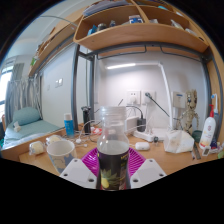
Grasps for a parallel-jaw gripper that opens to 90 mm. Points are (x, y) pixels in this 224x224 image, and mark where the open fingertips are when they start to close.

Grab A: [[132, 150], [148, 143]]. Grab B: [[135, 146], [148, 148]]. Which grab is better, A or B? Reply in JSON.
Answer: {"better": "A", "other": "finger_hits_object"}

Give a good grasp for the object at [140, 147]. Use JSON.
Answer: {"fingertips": [[132, 147], [151, 147]]}

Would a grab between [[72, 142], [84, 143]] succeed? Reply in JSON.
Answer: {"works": false, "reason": "blocked"}

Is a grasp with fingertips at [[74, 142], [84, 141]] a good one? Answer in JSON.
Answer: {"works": true}

